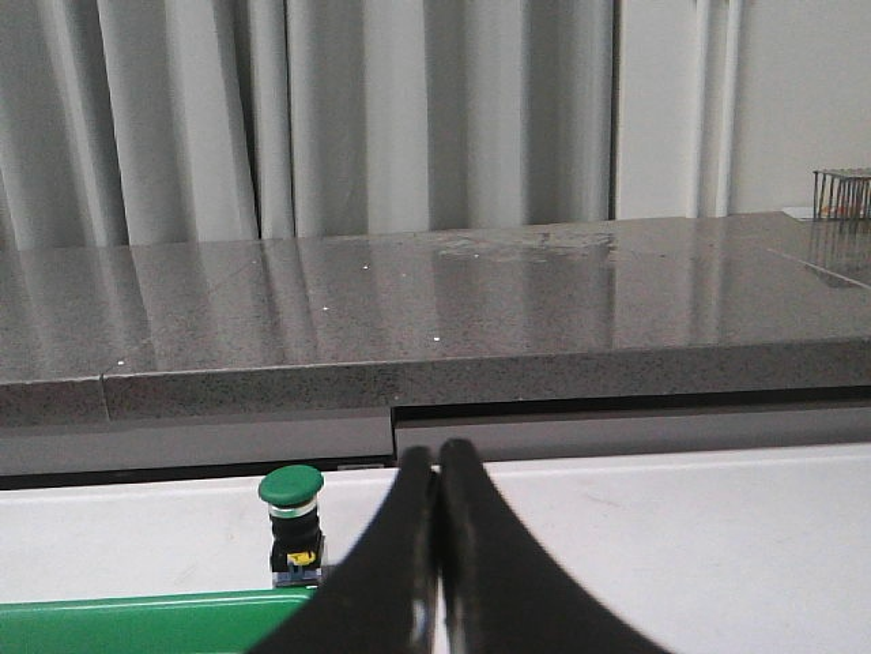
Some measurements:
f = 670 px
How far is the green button in front of your fingers, counting only the direction they point?
Answer: 24.1 cm.
Looking at the image, how far left or right of the fingertips is the green button?
Answer: Left 8.8 cm.
